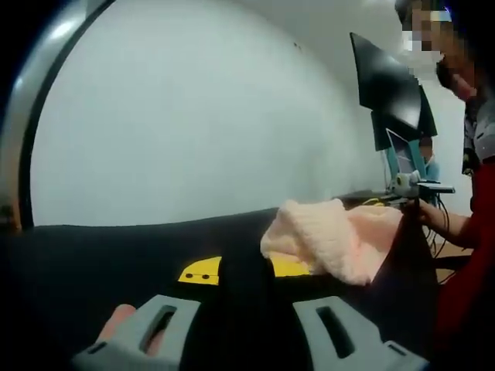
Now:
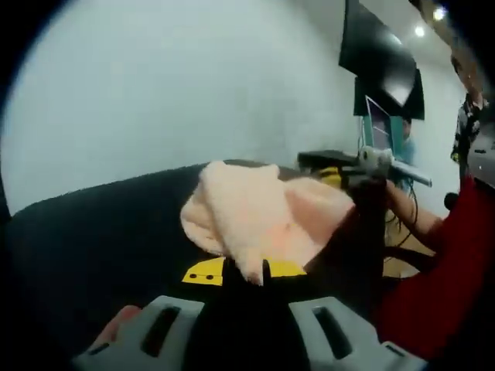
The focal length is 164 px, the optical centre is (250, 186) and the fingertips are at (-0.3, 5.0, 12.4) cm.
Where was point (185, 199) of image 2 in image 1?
[261, 235]
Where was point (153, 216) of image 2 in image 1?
[234, 249]
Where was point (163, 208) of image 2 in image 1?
[242, 243]
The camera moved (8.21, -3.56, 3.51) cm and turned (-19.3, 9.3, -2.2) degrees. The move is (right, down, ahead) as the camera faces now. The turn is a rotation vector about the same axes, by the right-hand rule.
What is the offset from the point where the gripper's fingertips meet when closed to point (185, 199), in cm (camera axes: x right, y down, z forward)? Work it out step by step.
Match in image 1: (261, 235)
Lens distortion: too large to triangulate
Depth ≈ 32.9 cm
Right of the camera ≈ -13.9 cm
Down from the camera ≈ 2.8 cm
Offset = (right, down, depth) - fingertips = (-13.9, 2.8, 32.9) - (-0.3, 5.0, 12.4) = (-13.6, -2.2, 20.5) cm
Is that point where the fingertips would close? no
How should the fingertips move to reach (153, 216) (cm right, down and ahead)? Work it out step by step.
Match in image 1: (234, 249)
Lens distortion: too large to triangulate
Depth ≈ 25.6 cm
Right of the camera ≈ -17.6 cm
Down from the camera ≈ 5.4 cm
Offset = (right, down, depth) - fingertips = (-17.6, 5.4, 25.6) - (-0.3, 5.0, 12.4) = (-17.3, 0.4, 13.2) cm
Is that point where the fingertips would close? no
